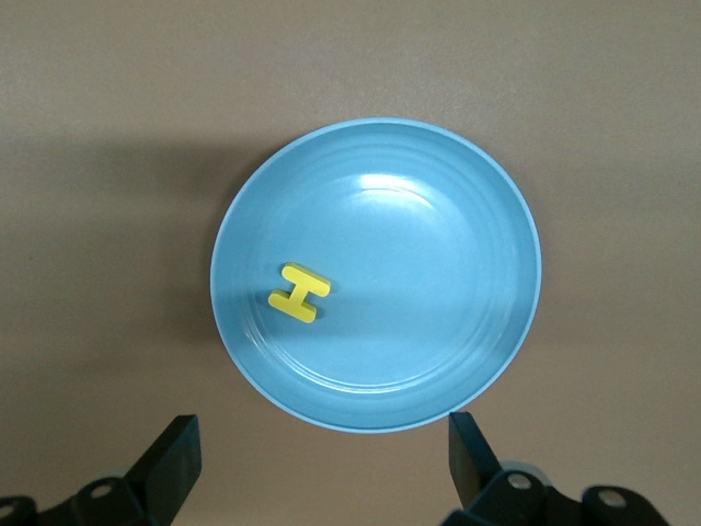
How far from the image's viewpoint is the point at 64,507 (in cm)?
10.2

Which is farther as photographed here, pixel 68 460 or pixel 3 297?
pixel 68 460

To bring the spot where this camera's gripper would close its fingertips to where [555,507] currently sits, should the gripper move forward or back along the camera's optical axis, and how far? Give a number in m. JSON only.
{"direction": "back", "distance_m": 0.064}

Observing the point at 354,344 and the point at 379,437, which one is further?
the point at 379,437

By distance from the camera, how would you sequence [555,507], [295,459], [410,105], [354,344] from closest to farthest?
[555,507] → [410,105] → [354,344] → [295,459]

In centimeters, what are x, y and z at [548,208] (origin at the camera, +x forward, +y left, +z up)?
(27.1, -12.5, 3.6)

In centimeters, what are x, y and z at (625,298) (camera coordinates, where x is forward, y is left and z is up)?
(29.2, -19.0, -2.4)

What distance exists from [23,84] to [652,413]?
46.9cm

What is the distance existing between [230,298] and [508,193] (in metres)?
0.174

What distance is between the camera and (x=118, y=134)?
9.48 inches

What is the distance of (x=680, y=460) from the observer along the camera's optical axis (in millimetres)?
335

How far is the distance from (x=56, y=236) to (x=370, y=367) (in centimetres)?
21.2

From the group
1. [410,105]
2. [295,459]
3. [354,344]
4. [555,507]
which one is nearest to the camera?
[555,507]

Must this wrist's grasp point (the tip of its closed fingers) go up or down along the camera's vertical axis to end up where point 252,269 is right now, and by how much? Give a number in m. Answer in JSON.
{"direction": "up", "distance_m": 0.057}

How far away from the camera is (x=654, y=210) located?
0.906 feet

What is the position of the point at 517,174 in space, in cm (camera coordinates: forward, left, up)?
(26.4, -10.3, 5.6)

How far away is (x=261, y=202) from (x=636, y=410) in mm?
314

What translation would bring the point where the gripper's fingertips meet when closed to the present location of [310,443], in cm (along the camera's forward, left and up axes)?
(14.2, 2.0, -7.0)

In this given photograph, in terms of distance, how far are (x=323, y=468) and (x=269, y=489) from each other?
0.044 m

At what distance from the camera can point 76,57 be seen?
9.01 inches

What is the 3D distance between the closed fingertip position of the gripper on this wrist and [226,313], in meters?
0.114

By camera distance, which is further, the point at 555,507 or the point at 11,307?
the point at 11,307

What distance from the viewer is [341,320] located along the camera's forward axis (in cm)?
27.6

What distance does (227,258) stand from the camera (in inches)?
9.65

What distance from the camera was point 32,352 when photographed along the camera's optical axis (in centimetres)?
27.2

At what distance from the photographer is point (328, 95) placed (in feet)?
0.799

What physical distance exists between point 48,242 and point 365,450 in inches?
9.90
